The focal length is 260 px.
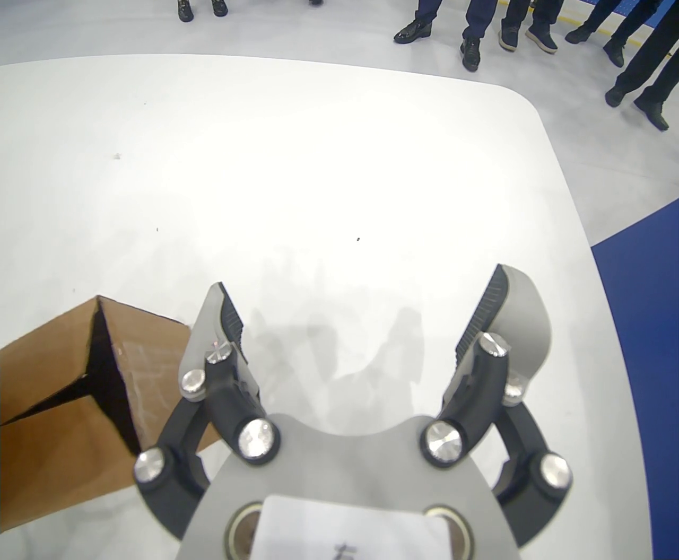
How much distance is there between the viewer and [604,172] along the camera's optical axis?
1130 mm

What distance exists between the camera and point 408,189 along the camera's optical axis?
24.8cm

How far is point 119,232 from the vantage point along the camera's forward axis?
0.206 meters

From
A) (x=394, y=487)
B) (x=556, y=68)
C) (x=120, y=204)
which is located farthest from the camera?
(x=556, y=68)

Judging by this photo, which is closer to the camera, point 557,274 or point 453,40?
point 557,274

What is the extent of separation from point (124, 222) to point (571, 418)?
0.387 metres

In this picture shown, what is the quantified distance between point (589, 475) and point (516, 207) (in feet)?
0.734

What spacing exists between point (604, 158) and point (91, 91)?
1.820 meters

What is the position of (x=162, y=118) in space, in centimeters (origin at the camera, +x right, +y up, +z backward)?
(-19.9, 16.1, -26.1)

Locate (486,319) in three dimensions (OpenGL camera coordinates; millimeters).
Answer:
(45, -17, -83)

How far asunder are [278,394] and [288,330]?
43 mm

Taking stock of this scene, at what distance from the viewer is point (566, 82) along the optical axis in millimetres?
1411

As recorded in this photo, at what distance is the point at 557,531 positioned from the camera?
148 mm

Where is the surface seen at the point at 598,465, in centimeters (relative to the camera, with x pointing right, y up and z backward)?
(17.9, -14.1, -16.5)

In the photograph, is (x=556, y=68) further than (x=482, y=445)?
Yes

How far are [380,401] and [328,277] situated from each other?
0.098m

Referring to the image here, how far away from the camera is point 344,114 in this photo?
28.2 cm

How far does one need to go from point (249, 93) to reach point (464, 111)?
253mm

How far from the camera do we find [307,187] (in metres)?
0.239

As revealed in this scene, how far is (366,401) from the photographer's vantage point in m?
0.172

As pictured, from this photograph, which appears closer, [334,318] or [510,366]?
[510,366]

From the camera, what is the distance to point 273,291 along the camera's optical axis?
198mm

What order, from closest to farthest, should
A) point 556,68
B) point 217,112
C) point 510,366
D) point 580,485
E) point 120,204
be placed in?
point 510,366, point 580,485, point 120,204, point 217,112, point 556,68
